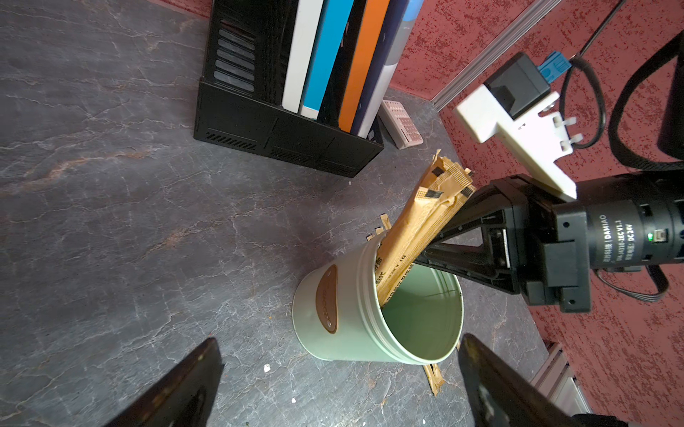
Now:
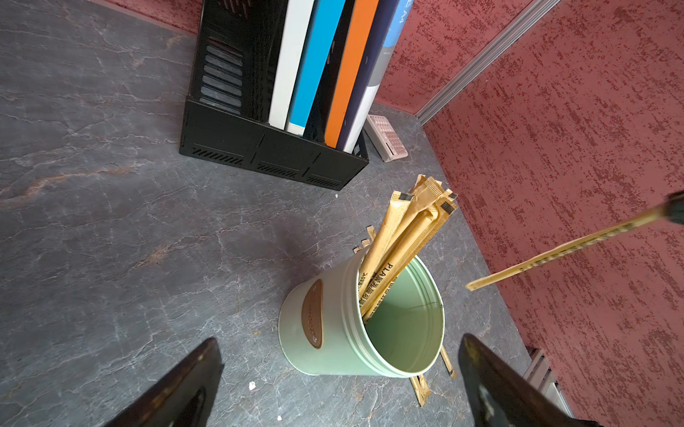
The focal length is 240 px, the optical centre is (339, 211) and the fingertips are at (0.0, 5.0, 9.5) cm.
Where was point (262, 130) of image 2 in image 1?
[276, 113]
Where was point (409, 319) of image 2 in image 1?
[426, 307]
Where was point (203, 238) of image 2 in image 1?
[218, 222]
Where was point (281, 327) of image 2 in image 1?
[295, 312]
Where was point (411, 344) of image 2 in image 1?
[427, 331]
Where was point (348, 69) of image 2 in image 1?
[364, 49]
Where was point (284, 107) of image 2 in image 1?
[298, 90]
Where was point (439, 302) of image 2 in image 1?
[458, 291]
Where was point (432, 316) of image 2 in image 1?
[450, 304]
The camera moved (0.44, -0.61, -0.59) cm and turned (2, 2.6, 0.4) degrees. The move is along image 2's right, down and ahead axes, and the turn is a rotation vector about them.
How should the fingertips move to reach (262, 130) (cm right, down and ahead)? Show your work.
In image 1: (276, 113)
Lens distortion: small
Corrected for the turn = (276, 113) rotated by (-2, -2.6, -0.4) degrees = (264, 122)
Disparity in y = 122 − 130 = -8 px, too small to triangulate
Depth ≈ 29.5 cm
Right of the camera ≈ -9.4 cm
Down from the camera ≈ -9.4 cm
From the fingertips = (right, down, depth) − fingertips = (-9.4, -9.4, 29.5) − (0.0, 5.0, 9.5) = (-9.4, -14.4, 20.0) cm
Between the fingers? no
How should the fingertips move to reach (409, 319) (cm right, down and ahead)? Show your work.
In image 1: (426, 307)
Lens distortion: small
Corrected for the turn = (426, 307) rotated by (-2, -2.6, -0.4) degrees = (416, 315)
Disparity in x = 416 − 409 = 7 px, too small to triangulate
Depth ≈ 25.9 cm
Right of the camera ≈ 7.6 cm
Down from the camera ≈ 10.9 cm
From the fingertips = (right, down, depth) − fingertips = (7.6, 10.9, 25.9) − (0.0, 5.0, 9.5) = (7.6, 5.9, 16.4) cm
Between the fingers? no
